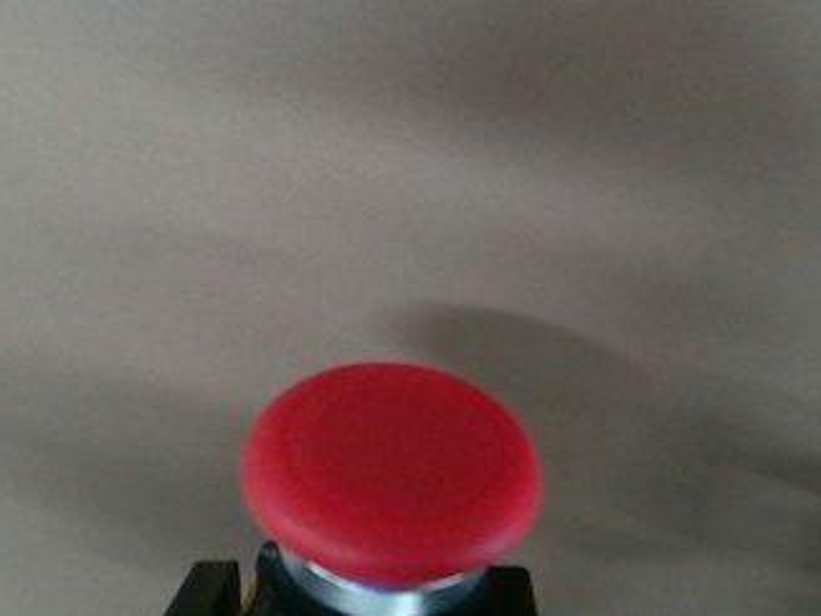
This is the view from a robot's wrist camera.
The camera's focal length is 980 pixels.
the red button width (real): 3.8 cm
viewer distance to the red button: 12.6 cm
